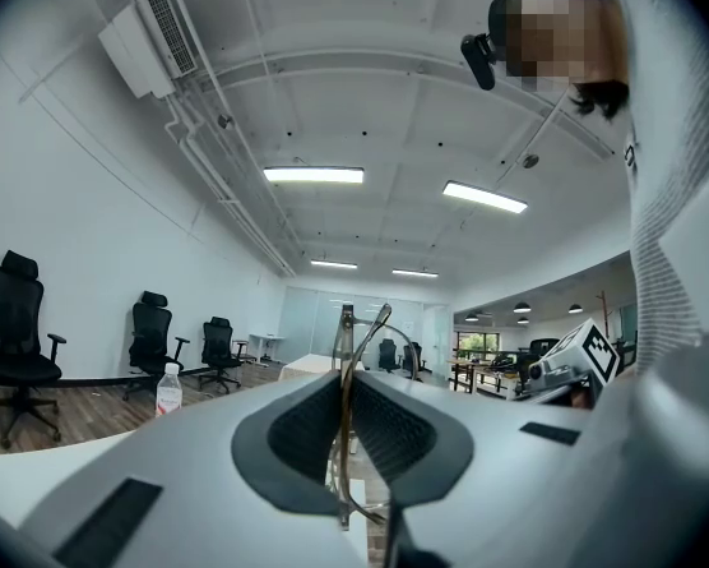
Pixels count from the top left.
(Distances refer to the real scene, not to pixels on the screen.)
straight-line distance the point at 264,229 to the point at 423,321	5.1 m
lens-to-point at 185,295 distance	2.3 m
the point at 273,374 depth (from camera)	3.9 m
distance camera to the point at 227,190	2.2 m
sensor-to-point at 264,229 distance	4.0 m
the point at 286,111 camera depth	1.9 m
